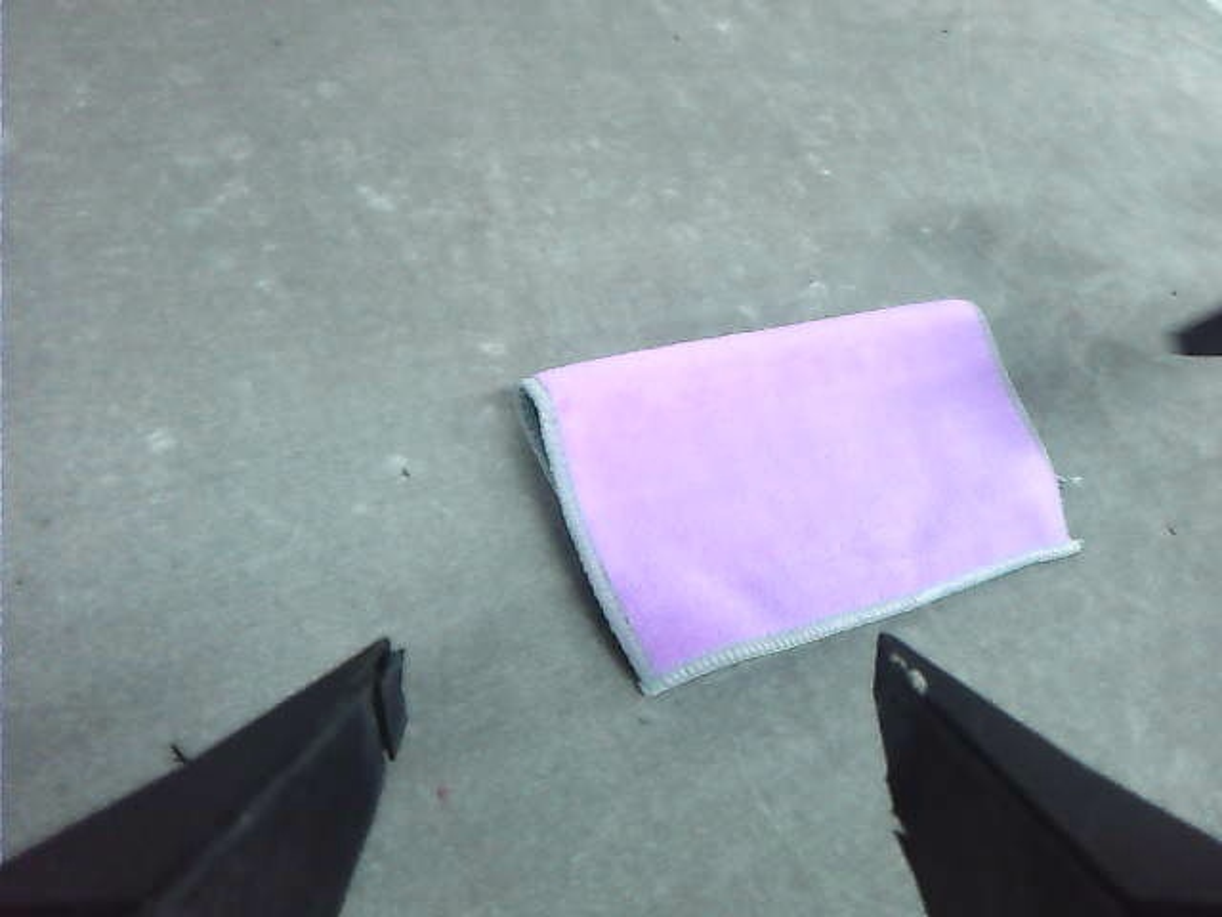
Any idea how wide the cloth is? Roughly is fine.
13 centimeters
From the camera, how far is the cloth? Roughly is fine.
35 centimeters
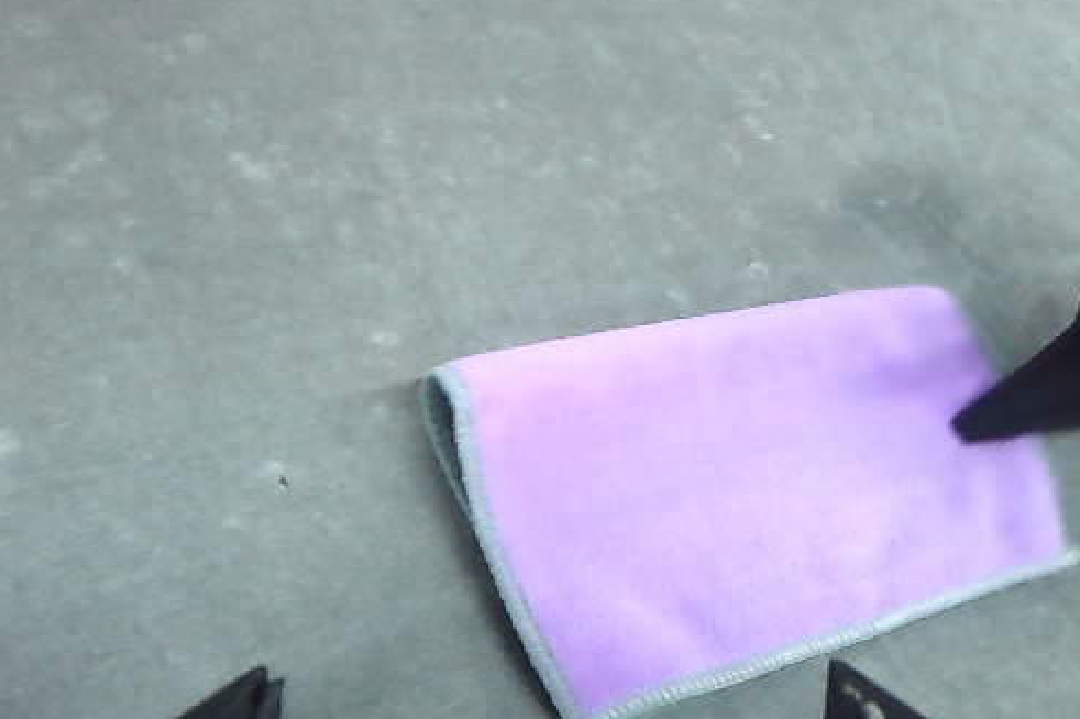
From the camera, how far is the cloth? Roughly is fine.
35 centimeters
